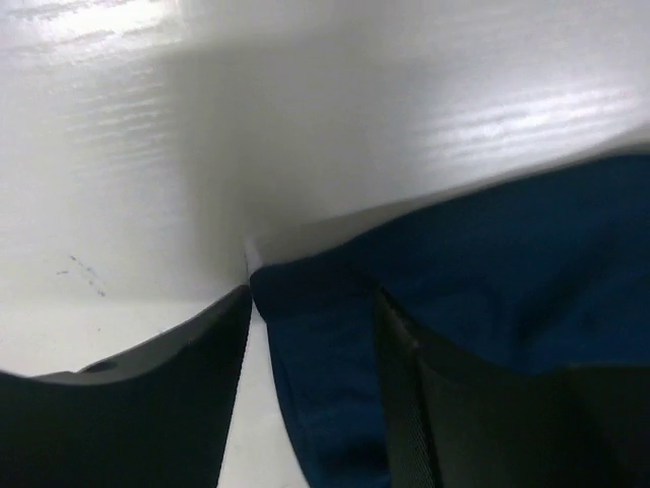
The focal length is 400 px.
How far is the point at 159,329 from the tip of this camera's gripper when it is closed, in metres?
0.061

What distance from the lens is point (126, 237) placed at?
0.421ft

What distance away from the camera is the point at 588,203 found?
0.451 ft

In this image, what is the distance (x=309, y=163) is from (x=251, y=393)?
0.398 feet

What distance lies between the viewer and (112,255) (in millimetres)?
132

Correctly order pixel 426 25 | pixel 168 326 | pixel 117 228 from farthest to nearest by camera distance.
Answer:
pixel 168 326 → pixel 117 228 → pixel 426 25

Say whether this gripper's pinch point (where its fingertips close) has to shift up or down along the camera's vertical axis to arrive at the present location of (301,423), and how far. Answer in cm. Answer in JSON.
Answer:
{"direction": "down", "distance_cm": 7.1}

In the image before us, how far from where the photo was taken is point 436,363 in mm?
79

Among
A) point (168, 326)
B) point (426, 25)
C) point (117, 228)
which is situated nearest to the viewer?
point (426, 25)

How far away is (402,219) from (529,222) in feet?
0.151

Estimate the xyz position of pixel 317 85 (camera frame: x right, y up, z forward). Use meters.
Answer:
(-0.002, 0.044, 0.107)

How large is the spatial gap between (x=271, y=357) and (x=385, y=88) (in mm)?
116

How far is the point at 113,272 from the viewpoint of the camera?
13.6 centimetres

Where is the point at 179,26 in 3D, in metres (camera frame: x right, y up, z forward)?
(-0.035, 0.053, 0.095)

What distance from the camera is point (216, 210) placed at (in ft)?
0.416

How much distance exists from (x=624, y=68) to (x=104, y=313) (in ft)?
0.616

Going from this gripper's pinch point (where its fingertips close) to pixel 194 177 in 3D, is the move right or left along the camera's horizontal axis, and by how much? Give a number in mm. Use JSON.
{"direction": "left", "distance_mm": 33}

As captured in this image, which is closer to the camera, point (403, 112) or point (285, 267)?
point (403, 112)

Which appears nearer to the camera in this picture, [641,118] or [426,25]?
[426,25]

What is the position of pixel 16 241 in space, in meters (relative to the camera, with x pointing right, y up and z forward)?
(-0.097, 0.002, 0.124)

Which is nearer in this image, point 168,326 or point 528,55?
point 528,55

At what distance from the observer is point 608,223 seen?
0.141 metres

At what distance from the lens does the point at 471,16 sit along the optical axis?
102mm

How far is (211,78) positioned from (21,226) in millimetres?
76

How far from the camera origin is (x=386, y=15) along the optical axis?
99mm

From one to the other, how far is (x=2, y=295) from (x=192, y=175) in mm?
82

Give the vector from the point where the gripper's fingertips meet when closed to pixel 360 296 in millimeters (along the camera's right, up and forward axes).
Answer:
(19, -2, 1)
